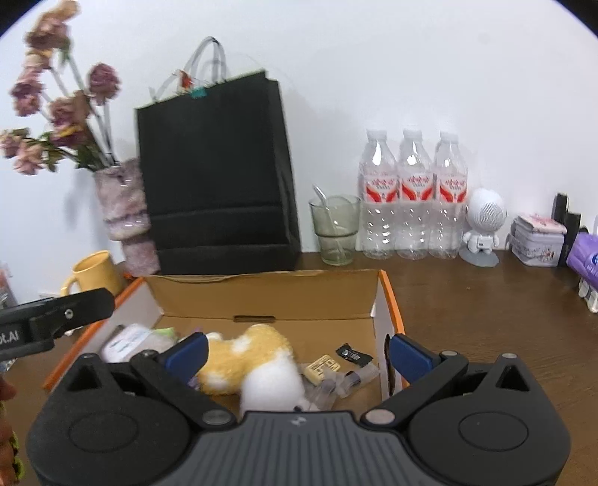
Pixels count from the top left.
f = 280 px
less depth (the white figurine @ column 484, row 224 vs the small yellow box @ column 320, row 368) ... The small yellow box
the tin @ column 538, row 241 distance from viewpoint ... 38.4 cm
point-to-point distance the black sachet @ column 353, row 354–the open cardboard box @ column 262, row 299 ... 13.7 cm
